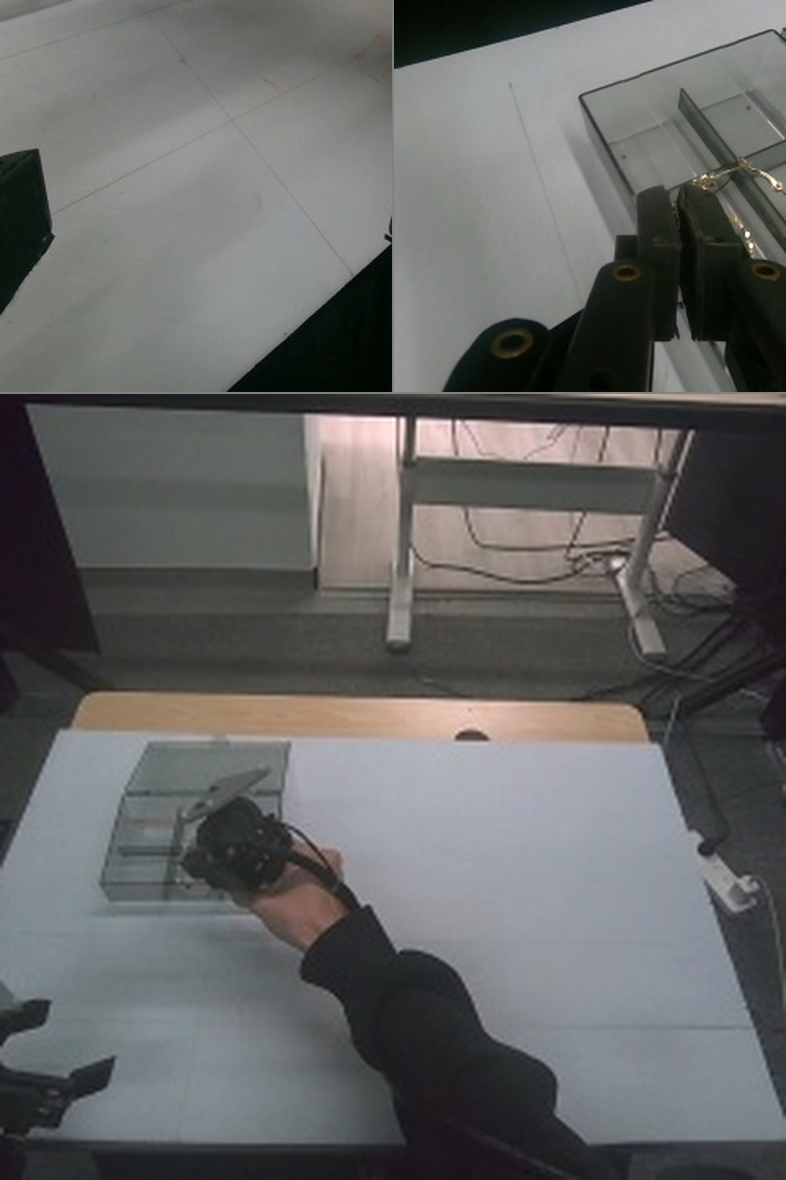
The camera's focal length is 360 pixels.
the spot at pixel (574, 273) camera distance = 0.18 m.
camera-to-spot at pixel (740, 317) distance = 0.06 m.
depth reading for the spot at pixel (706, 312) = 0.07 m.
